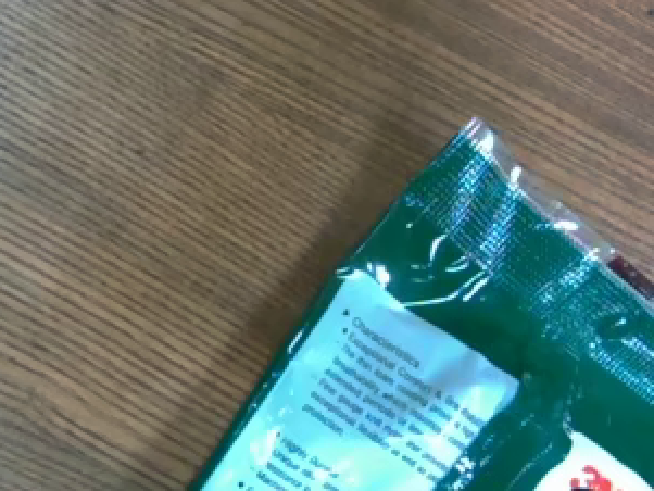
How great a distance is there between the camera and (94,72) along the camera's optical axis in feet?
0.557

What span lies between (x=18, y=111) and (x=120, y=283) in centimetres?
5.0

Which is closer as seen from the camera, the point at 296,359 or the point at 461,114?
the point at 296,359

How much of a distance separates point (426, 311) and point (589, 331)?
0.043m

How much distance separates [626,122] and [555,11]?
36 millimetres

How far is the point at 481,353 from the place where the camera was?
0.188 metres

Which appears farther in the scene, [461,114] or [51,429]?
[461,114]

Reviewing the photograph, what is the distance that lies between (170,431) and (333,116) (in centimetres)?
9.2

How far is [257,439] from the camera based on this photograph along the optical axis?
0.558ft

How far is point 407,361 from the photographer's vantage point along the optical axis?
0.182m

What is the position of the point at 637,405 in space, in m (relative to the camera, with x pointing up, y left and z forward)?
(-0.042, -0.079, 0.201)

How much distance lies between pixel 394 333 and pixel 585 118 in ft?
0.260

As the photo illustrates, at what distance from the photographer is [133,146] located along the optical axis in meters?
0.173

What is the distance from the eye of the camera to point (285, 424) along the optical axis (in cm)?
17.2

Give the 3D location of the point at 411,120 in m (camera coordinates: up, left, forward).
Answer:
(0.032, -0.021, 0.193)

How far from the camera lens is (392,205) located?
183 mm

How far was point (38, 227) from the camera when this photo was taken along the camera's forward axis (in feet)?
0.547

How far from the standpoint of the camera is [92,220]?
171 mm

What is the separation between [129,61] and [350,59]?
5.7 centimetres

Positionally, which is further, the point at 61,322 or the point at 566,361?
the point at 566,361

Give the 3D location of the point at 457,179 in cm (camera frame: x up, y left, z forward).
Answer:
(1.6, -3.0, 18.2)
